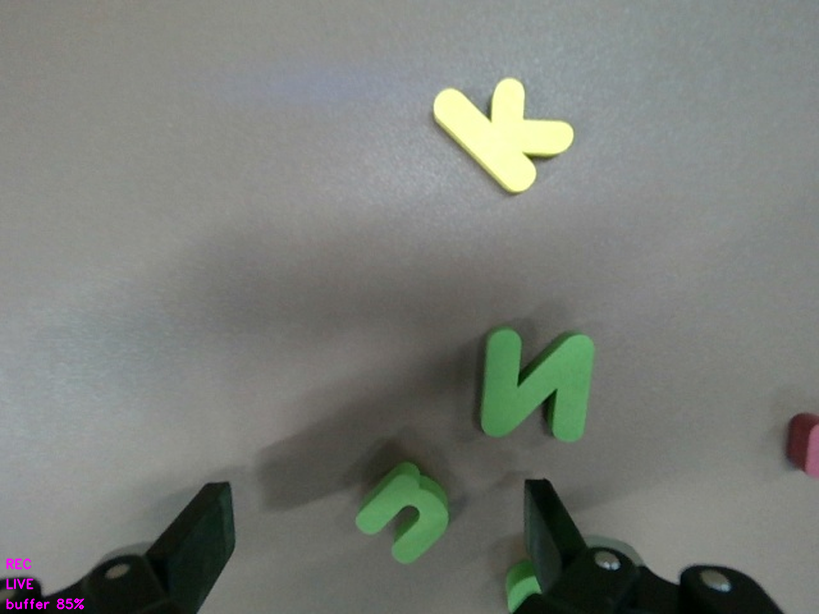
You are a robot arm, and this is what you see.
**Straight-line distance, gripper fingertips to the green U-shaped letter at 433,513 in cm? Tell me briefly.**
Estimated at 2 centimeters.

